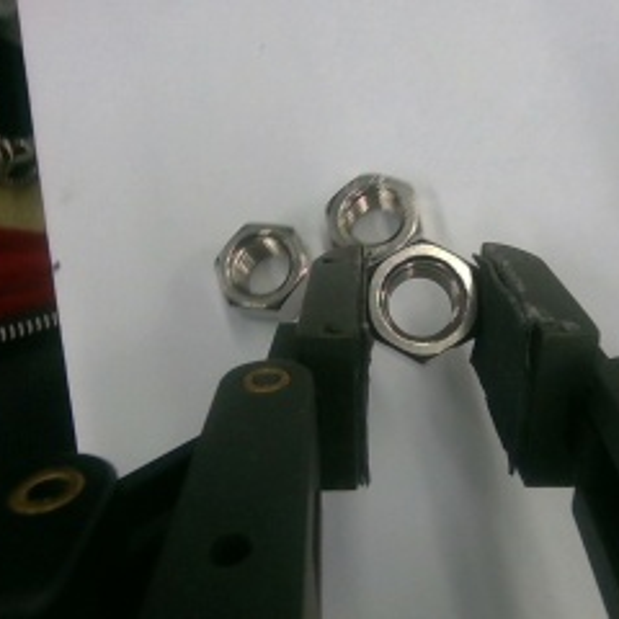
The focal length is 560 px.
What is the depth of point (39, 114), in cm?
15.7
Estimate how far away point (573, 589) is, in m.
0.114
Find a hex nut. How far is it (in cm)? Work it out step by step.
Location: (261, 241)
Endpoints: (235, 305), (287, 228)
Size in the image = √((287 - 235)² + (305 - 228)²) = 93 px
Real size ≈ 2.1 cm
Depth = focal length · real size / size in the image = 560 · 2.1 / 93 = 12.6 cm
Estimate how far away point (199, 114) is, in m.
0.151
